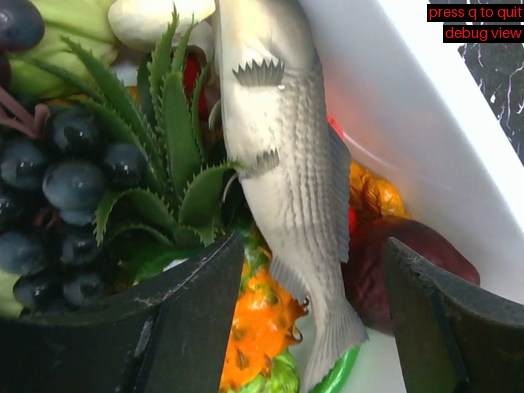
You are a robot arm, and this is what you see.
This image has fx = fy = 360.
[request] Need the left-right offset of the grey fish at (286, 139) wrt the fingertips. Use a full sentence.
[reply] The left/right gap between the gripper fingers and the grey fish at (286, 139) measures 0.4 inches left.
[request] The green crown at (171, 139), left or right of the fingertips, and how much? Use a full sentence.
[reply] To be in line with the green crown at (171, 139), the fingertips should slide 2.2 inches left.
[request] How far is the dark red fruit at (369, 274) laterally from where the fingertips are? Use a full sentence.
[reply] Seen from the wrist camera, the dark red fruit at (369, 274) is offset from the fingertips by 1.3 inches right.
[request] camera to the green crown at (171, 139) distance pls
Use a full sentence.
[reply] The range from the camera to the green crown at (171, 139) is 5.6 inches.
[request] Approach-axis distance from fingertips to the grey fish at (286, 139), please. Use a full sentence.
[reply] Along the gripper's pointing direction, the grey fish at (286, 139) lies ahead of the fingertips by 1.4 inches.
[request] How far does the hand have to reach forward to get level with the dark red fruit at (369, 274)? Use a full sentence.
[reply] Only counting the approach direction, the dark red fruit at (369, 274) is forward of the fingertip plane by 0.6 inches.
